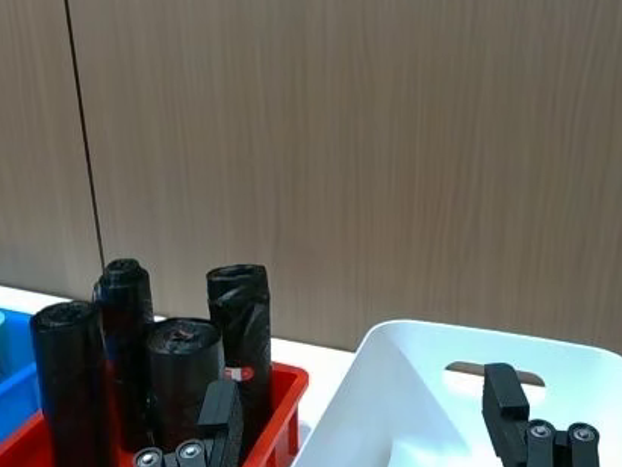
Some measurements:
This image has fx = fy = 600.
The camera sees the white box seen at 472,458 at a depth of 481 mm.
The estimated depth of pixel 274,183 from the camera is 627 mm.
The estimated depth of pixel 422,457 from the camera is 492 mm.
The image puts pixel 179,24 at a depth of 609 mm.
